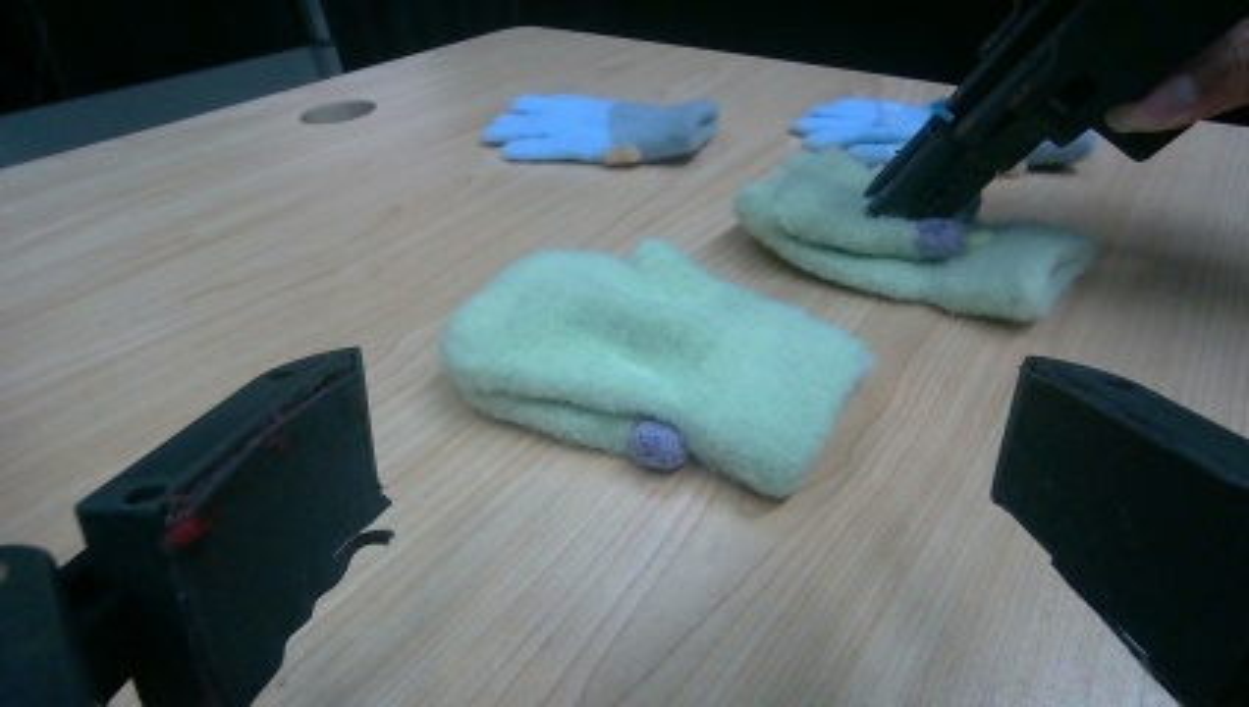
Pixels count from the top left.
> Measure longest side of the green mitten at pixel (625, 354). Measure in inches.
4.2 inches
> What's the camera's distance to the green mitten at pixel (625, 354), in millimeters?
176 millimeters
